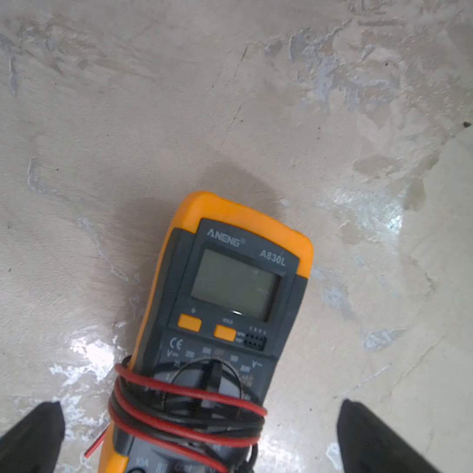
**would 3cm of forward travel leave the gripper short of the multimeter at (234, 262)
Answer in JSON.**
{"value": true}

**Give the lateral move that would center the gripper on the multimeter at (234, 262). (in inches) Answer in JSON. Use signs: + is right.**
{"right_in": 0.6}

